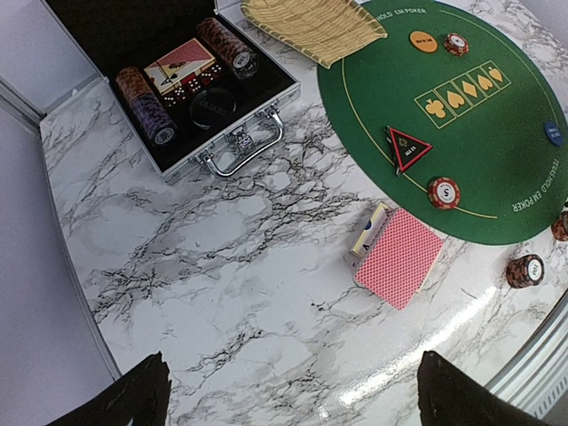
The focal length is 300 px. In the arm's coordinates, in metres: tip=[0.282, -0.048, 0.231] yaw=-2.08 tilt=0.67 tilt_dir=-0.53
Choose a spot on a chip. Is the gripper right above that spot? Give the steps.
Chip: pixel (445, 194)
Spot straight below the gripper: (290, 318)
Error right in the picture: about 0.191 m
Error up in the picture: about 0.135 m
Picture right, in the arm's axes = (cos(yaw), sin(yaw)) = (cos(-2.08), sin(-2.08)) = (-0.487, -0.873)
Picture up, in the arm's axes = (-sin(yaw), cos(yaw)) = (0.873, -0.487)
Move = error right * picture right + error up * picture up = 0.191 * (-0.487, -0.873) + 0.135 * (0.873, -0.487) = (0.025, -0.232) m
Goal = tip + move = (0.282, -0.048) + (0.025, -0.232) = (0.307, -0.280) m
Distance to move = sqrt(0.025^2 + (-0.232)^2) = 0.233 m
Lined up (within 0.02 m)? 0.233 >= 0.02, so no
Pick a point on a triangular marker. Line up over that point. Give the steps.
Triangular marker: pixel (409, 148)
Spot straight below the gripper: (290, 318)
Error right in the picture: about 0.152 m
Error up in the picture: about 0.196 m
Picture right, in the arm's axes = (cos(yaw), sin(yaw)) = (cos(-2.08), sin(-2.08)) = (-0.487, -0.873)
Picture up, in the arm's axes = (-sin(yaw), cos(yaw)) = (0.873, -0.487)
Move = error right * picture right + error up * picture up = 0.152 * (-0.487, -0.873) + 0.196 * (0.873, -0.487) = (0.097, -0.228) m
Goal = tip + move = (0.282, -0.048) + (0.097, -0.228) = (0.379, -0.276) m
Distance to move = sqrt(0.097^2 + (-0.228)^2) = 0.248 m
Already lined up (within 0.02 m)? 0.248 >= 0.02, so no
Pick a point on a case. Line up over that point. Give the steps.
Case: pixel (121, 35)
Spot straight below the gripper: (290, 318)
Error right in the picture: about -0.219 m
Error up in the picture: about 0.341 m
Picture right, in the arm's axes = (cos(yaw), sin(yaw)) = (cos(-2.08), sin(-2.08)) = (-0.487, -0.873)
Picture up, in the arm's axes = (-sin(yaw), cos(yaw)) = (0.873, -0.487)
Move = error right * picture right + error up * picture up = -0.219 * (-0.487, -0.873) + 0.341 * (0.873, -0.487) = (0.404, 0.025) m
Goal = tip + move = (0.282, -0.048) + (0.404, 0.025) = (0.686, -0.023) m
Distance to move = sqrt(0.404^2 + 0.025^2) = 0.405 m
Already lined up (within 0.02 m)? 0.405 >= 0.02, so no
